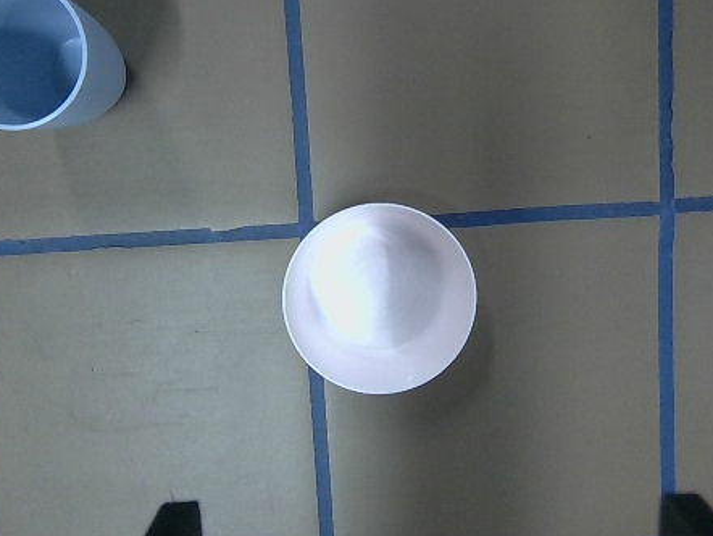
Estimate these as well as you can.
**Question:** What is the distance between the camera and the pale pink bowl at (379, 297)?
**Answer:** The depth is 49.9 cm.

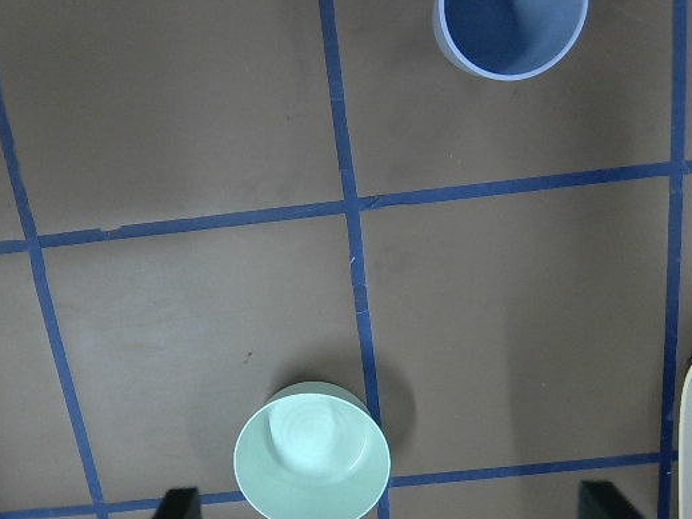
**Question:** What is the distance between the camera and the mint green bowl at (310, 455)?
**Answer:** The depth is 51.0 cm.

